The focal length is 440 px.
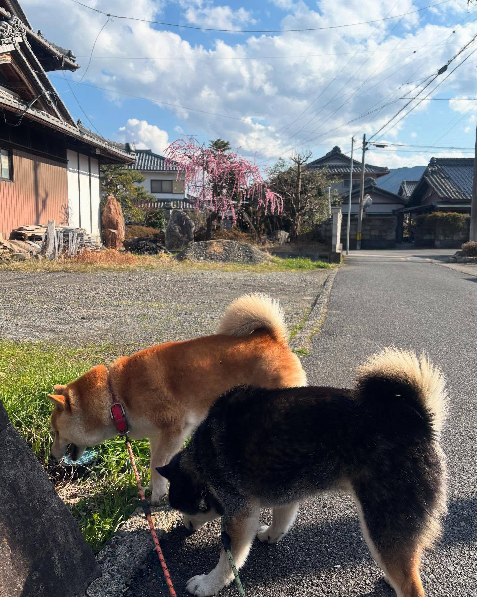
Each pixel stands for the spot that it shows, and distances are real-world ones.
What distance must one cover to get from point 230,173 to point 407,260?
9.29 metres

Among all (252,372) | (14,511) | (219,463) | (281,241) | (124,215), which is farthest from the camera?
(124,215)

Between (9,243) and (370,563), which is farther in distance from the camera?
(9,243)

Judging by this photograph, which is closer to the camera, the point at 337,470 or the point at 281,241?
the point at 337,470

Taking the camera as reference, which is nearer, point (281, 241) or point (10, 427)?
point (10, 427)

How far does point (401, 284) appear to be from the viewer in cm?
1195

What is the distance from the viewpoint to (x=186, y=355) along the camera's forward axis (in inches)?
108

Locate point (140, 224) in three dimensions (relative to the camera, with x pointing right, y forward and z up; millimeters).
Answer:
(-6373, 28812, 4859)

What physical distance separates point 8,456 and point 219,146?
78.8 ft

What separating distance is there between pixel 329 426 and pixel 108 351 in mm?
3536

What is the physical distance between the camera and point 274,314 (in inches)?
118

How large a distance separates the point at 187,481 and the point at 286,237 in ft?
73.0

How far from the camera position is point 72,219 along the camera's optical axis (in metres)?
16.9

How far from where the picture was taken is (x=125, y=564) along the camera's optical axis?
2.01m

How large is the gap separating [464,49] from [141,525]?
735 inches

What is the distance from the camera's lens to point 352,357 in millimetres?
5152

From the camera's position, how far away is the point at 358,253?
27.0m

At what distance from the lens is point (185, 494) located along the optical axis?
83.5 inches

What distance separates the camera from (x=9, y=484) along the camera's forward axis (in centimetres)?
169

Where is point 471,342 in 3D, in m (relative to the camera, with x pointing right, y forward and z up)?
(3.18, 6.01, -0.60)

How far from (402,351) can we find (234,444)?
38.7 inches

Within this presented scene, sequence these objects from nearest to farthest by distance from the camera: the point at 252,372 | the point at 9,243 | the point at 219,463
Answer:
the point at 219,463 < the point at 252,372 < the point at 9,243

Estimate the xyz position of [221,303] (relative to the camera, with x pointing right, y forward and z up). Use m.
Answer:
(-0.32, 8.19, -0.10)
